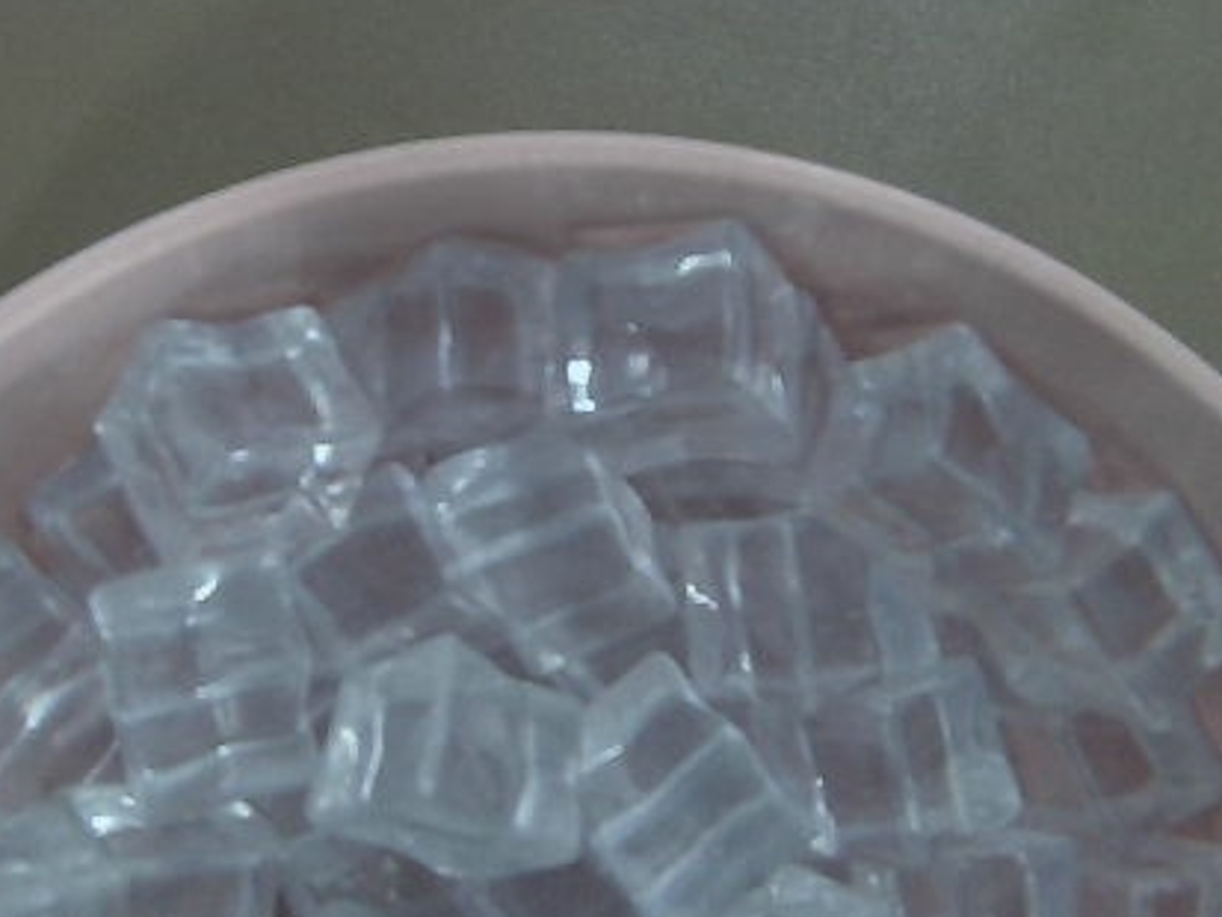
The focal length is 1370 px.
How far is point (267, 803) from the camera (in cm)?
16.2
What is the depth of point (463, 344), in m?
0.16
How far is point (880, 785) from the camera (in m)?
0.17
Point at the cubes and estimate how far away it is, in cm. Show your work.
Pixel: (516, 690)
Edge pixels: (336, 714), (577, 805)
Apparent span = √((577 - 336)² + (805 - 714)²) = 258 px
Real span ≈ 3.1 cm
Depth = focal length × real span / apparent span = 1370 × 3.1 / 258 = 16.5 cm
